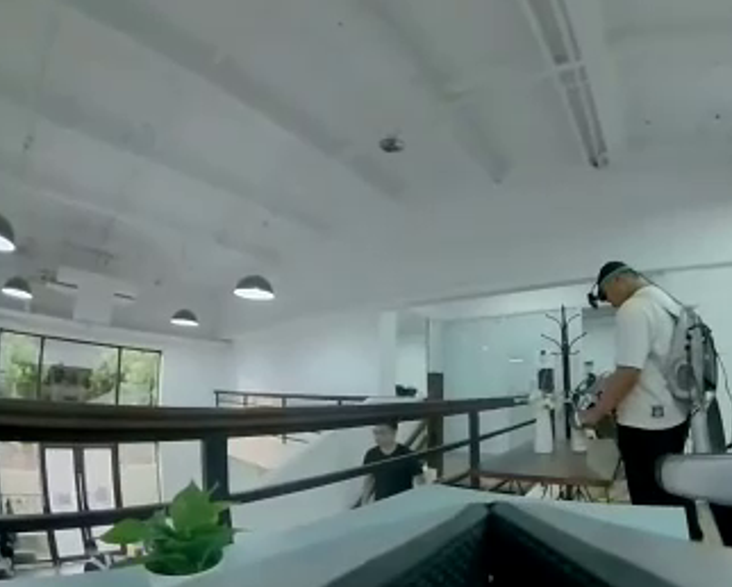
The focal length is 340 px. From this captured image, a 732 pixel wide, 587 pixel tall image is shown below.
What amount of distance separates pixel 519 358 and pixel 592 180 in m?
2.635

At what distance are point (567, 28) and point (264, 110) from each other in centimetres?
274.7

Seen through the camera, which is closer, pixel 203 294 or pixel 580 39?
pixel 580 39

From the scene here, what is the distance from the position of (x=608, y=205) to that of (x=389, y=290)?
2879 mm

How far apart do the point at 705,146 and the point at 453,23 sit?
2.724m

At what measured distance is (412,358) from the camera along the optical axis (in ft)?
17.806

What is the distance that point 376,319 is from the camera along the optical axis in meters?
4.779

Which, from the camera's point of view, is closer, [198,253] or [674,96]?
[674,96]

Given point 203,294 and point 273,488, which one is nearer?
point 273,488

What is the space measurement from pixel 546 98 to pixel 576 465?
302.8 centimetres

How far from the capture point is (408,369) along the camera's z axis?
5428 mm

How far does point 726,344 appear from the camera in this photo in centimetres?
188.8

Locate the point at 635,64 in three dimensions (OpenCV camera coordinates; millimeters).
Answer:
(1903, -1916, 1908)

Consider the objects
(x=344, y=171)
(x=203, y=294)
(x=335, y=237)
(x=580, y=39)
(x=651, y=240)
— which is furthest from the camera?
(x=203, y=294)

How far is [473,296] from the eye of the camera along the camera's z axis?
3.807 meters

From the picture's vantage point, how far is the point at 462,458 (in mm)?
4299

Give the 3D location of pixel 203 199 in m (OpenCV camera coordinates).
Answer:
(-2.210, -1.265, 4.740)

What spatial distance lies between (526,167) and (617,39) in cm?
187.1

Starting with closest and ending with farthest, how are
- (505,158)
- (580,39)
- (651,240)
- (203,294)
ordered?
(580,39)
(651,240)
(505,158)
(203,294)

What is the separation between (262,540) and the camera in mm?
669

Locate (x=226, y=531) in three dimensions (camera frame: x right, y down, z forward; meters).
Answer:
(-0.210, 0.307, 0.415)

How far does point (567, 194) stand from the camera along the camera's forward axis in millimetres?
3217

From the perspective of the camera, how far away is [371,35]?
248.6 cm
